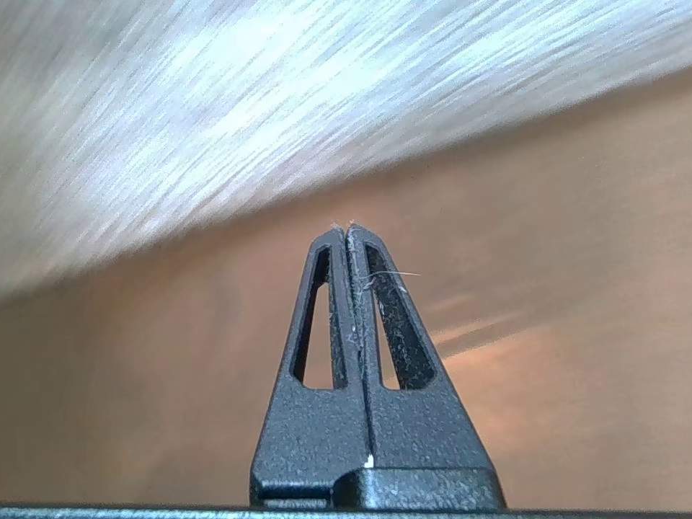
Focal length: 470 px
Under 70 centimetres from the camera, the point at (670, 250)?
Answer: Yes.
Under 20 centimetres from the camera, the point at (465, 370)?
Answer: No.
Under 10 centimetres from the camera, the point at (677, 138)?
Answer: No.
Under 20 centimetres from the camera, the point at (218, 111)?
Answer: No.
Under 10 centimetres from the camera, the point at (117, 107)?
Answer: No.
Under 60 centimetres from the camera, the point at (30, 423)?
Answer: Yes.
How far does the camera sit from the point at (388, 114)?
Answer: Approx. 26.0 centimetres.
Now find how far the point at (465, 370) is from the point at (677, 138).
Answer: Approx. 18.4 centimetres.
